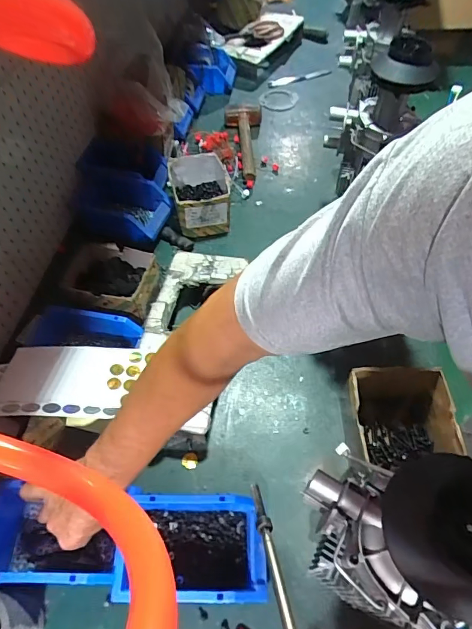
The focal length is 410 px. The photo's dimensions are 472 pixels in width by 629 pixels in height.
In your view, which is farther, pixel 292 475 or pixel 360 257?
pixel 292 475

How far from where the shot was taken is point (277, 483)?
60.7 centimetres

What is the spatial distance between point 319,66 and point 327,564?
139.8cm

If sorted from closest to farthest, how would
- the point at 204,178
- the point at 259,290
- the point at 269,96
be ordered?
the point at 259,290 < the point at 204,178 < the point at 269,96

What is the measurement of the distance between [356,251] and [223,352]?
16.9 centimetres

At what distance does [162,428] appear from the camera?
0.43 metres

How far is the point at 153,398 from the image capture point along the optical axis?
410mm

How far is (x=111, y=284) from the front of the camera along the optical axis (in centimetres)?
76.0

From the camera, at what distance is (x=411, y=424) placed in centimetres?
64.4

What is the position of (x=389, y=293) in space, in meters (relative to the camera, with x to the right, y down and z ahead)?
(0.093, -0.013, 0.252)

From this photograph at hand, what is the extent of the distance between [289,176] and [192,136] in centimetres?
27.7

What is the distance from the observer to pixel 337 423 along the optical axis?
2.150ft

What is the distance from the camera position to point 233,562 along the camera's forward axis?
53.8 centimetres

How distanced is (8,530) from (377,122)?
2.810 feet

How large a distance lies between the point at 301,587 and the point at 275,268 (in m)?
0.45

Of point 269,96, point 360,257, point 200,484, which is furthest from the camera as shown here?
point 269,96

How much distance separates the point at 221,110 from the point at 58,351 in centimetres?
92.5

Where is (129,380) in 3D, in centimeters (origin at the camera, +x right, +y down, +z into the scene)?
(-16.2, 10.1, 63.0)

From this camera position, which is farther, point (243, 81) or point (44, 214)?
point (243, 81)

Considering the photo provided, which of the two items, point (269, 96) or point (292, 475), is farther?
point (269, 96)

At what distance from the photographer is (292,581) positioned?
54.4 cm

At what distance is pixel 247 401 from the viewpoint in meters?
0.68

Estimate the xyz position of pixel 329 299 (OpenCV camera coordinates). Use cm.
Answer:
(6.2, -1.0, 27.4)
